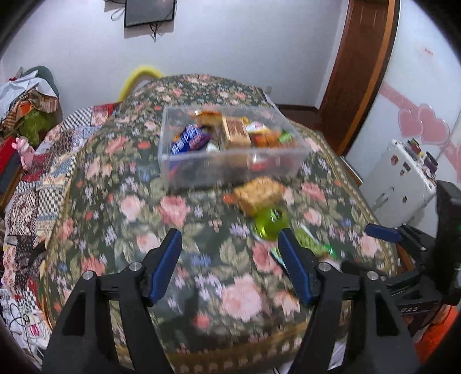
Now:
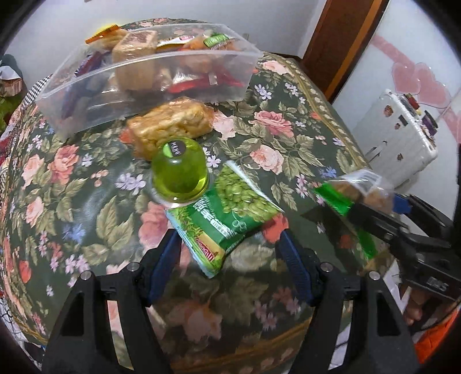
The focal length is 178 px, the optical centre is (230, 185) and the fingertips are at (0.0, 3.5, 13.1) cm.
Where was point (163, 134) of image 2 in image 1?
[262, 203]
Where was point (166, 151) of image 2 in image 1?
[273, 216]
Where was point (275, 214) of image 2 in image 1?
[326, 252]
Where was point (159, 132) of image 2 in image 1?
[260, 202]
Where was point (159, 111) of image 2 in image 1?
[254, 186]
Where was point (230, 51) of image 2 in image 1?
[294, 149]
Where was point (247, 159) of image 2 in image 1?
[302, 218]
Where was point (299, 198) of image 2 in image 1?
[331, 239]
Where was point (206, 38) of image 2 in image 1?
[279, 135]
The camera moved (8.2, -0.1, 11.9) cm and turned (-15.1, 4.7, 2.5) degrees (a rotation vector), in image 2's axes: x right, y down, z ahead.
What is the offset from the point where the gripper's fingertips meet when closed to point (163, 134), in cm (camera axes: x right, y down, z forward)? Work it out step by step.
In image 1: (262, 203)
Lens distortion: too large to triangulate
Depth ≈ 13.8 cm
Right of the camera ≈ -5.7 cm
Down from the camera ≈ -4.4 cm
From the fingertips = (right, down, depth) - fingertips = (-5.7, -4.4, 13.8) - (0.0, 3.5, 13.1) = (-5.7, -7.9, 0.7) cm
Would the fingertips close on that exact spot? no
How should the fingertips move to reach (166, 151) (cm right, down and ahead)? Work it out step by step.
In image 1: (273, 216)
Lens distortion: small
With the camera's turn undone = (273, 216) rotated by (15.1, -4.7, -2.5) degrees = (258, 167)
Shift in x = 258 - 166 = 92 px
Pixels from centre = 258 - 230 = 28 px
Depth = (focal length · move right - pixels from centre · move ahead) / shift = (178 · 8.2 - 28 · 11.9) / 92 = (1459.6 - 333.2) / 92 = 1126.4 / 92 = 12.2 cm
Right of the camera ≈ -4.8 cm
Down from the camera ≈ -2.6 cm
From the fingertips = (right, down, depth) - fingertips = (-4.8, -2.6, 12.2) - (0.0, 3.5, 13.1) = (-4.8, -6.1, -0.9) cm
Would the fingertips close on that exact spot? no
